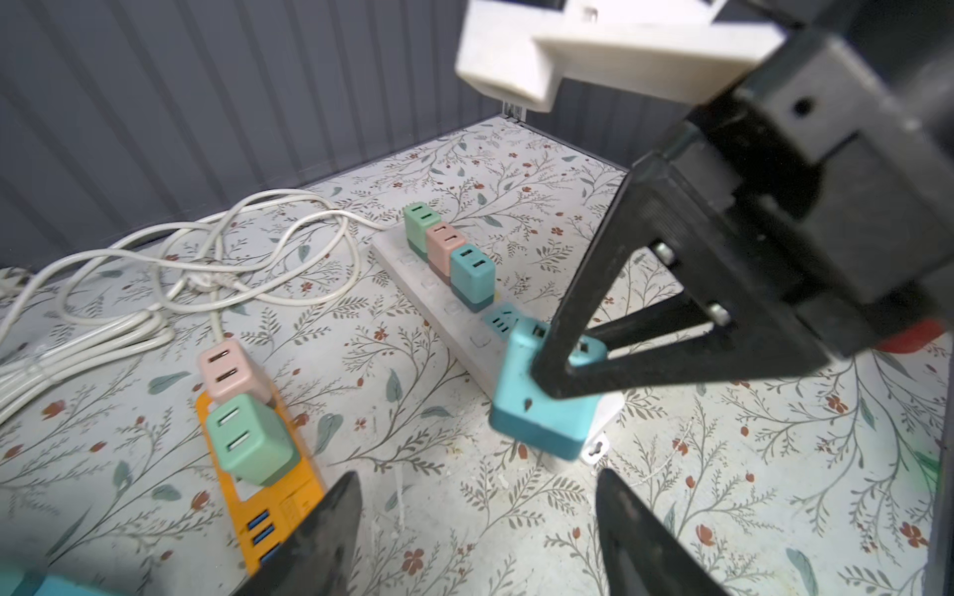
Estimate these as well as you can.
What's the along-axis gap between the gripper tips and the teal plug located at (548, 423)? [centimetres]

4.0 cm

Is the green block located at (256, 454) within a radius of 30 cm around the gripper fingertips?

Yes

Compute the displacement from the fingertips to the orange power strip in the end-effector frame. [centimetres]

Left: 12.4 cm; down: 11.8 cm; forward: 7.5 cm

Is the teal plug located at (548, 423) left or right of the robot hand?

Right

